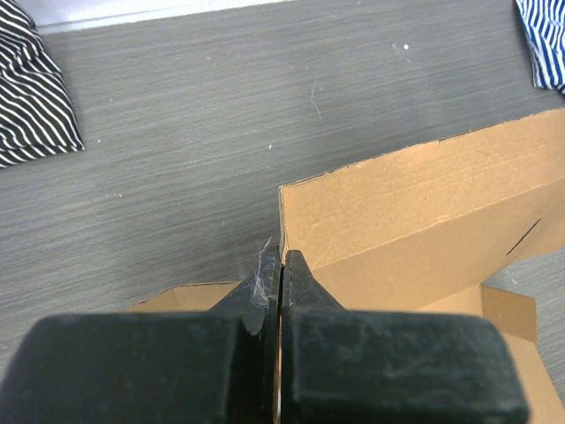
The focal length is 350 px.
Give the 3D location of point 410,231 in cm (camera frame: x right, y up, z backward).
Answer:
(7.7, -1.1, -21.0)

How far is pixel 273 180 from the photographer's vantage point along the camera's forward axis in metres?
0.424

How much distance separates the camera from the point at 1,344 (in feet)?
1.122

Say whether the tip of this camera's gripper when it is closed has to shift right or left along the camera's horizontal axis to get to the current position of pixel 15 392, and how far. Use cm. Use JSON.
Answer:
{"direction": "left", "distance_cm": 2.1}

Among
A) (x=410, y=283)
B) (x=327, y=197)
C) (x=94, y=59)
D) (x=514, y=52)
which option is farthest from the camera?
(x=514, y=52)

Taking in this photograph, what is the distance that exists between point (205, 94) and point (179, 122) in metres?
0.050

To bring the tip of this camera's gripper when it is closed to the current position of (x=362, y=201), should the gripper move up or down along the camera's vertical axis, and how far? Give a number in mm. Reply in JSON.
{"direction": "up", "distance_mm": 24}

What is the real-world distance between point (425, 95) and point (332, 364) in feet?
1.724

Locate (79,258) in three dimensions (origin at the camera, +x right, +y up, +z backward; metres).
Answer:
(-0.220, -0.048, -0.371)

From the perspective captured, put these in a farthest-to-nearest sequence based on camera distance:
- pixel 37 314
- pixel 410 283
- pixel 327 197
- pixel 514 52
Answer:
pixel 514 52, pixel 37 314, pixel 410 283, pixel 327 197

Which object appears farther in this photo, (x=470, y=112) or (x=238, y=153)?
(x=470, y=112)

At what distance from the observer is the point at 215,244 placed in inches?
15.60

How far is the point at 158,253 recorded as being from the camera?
1.261ft

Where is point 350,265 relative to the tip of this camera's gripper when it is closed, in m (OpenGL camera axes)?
(0.044, -0.015, -0.063)

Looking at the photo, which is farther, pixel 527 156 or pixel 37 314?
pixel 37 314

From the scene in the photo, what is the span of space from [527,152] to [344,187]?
0.434ft

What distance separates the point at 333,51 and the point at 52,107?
35.8 cm

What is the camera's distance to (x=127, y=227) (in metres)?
0.386

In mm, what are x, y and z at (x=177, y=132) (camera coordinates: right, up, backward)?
(-128, 99, -420)

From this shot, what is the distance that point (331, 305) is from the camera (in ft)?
0.286

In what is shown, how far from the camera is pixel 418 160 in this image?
0.199 m

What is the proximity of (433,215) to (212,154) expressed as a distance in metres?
0.284

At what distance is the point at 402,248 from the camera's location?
0.734 ft

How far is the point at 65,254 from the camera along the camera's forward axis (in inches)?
14.56

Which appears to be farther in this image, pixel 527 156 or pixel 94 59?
pixel 94 59

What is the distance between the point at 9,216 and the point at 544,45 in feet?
2.485

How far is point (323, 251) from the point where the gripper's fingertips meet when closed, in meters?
0.053
